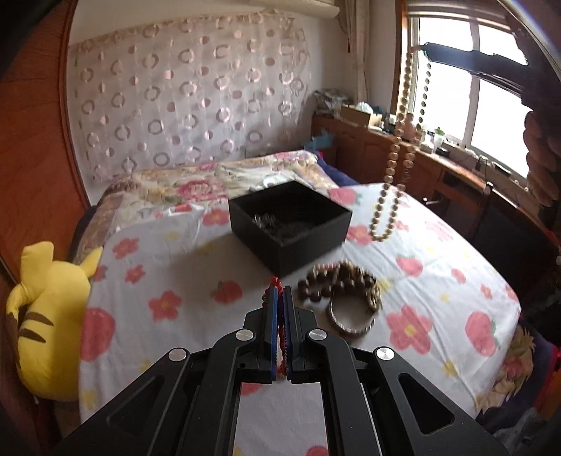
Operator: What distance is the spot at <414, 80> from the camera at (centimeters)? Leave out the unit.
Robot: 130.4
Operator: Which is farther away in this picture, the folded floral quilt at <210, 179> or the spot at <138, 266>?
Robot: folded floral quilt at <210, 179>
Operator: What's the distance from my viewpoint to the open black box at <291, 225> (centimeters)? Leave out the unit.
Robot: 33.4
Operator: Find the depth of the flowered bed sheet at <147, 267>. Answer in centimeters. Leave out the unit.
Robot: 26.5
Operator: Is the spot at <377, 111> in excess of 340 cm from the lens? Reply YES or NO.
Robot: NO
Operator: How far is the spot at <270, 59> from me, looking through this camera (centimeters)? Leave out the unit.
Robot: 151.1
